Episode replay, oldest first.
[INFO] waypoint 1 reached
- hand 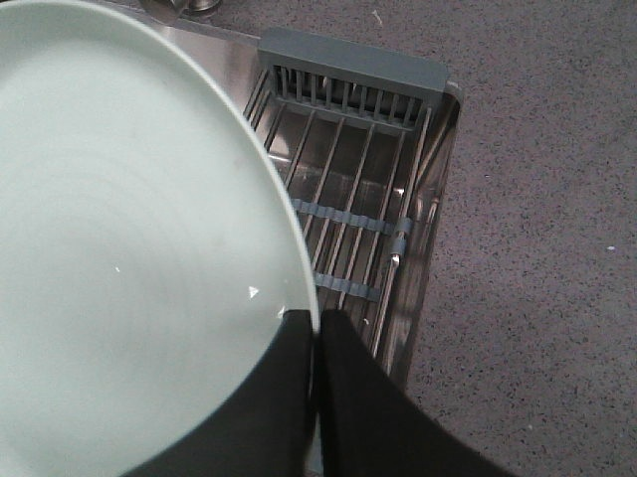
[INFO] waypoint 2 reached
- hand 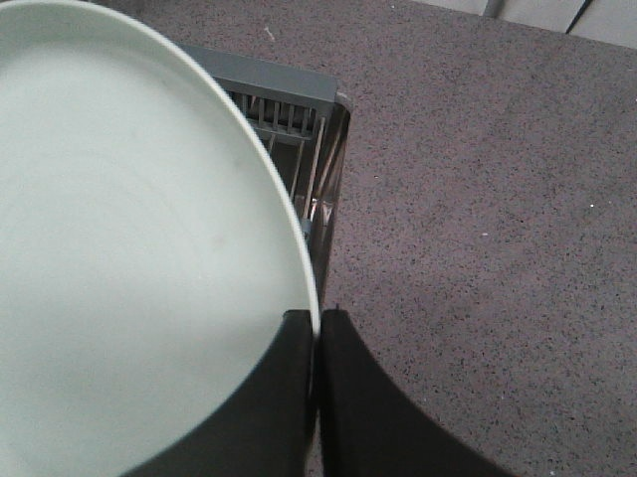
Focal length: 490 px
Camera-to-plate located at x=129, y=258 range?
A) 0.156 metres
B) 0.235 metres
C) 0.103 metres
A

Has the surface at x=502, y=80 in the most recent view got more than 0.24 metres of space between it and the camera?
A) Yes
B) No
A

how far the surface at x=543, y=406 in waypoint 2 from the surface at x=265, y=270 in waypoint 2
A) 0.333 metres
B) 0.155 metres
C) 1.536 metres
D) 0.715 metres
A

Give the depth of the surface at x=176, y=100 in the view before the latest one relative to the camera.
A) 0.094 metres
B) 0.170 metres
B

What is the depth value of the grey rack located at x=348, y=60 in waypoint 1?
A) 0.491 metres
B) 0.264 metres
A

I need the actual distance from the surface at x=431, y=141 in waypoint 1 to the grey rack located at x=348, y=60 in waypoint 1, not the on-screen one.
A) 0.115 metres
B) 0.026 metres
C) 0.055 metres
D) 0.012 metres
A

